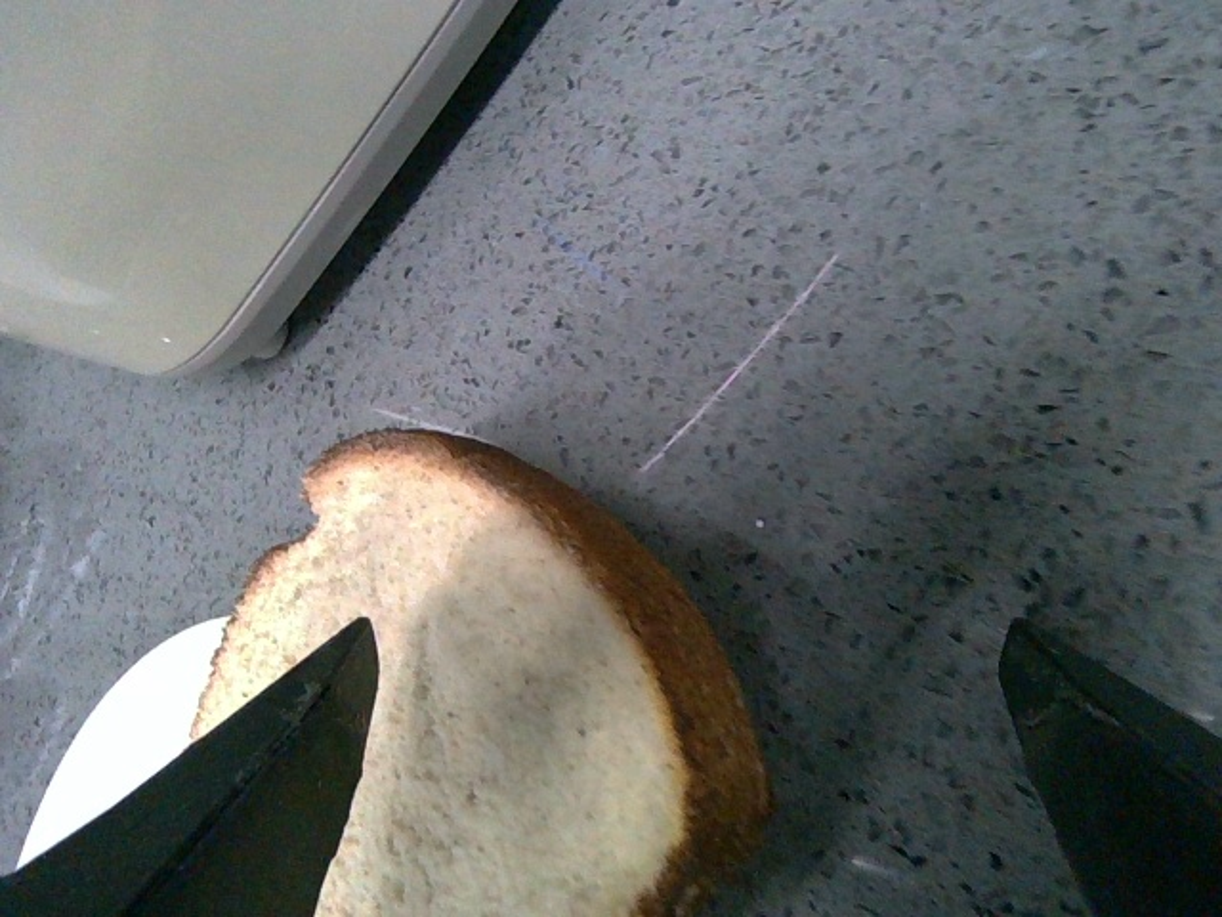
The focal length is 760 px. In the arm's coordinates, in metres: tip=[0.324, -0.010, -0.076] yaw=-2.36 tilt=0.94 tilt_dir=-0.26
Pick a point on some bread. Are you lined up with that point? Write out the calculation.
Bread: pixel (562, 753)
Where the gripper would land if lowered vertically: (671, 638)
Gap right in the image ~ -0.011 m
Gap up in the image ~ -0.014 m
Image right, in the arm's axes = (cos(yaw), sin(yaw)) = (cos(-2.36), sin(-2.36)) = (-0.710, -0.704)
Image up, in the arm's axes = (-sin(yaw), cos(yaw)) = (0.704, -0.710)
Move = gap right * image right + gap up * image up = -0.011 * (-0.710, -0.704) + (-0.014) * (0.704, -0.710) = (-0.002, 0.018) m
Goal = tip + move = (0.324, -0.010) + (-0.002, 0.018) = (0.322, 0.008) m
Distance to move = sqrt((-0.002)**2 + 0.018**2) = 0.018 m
Lined up (within 0.02 m)? 0.018 < 0.02, so yes
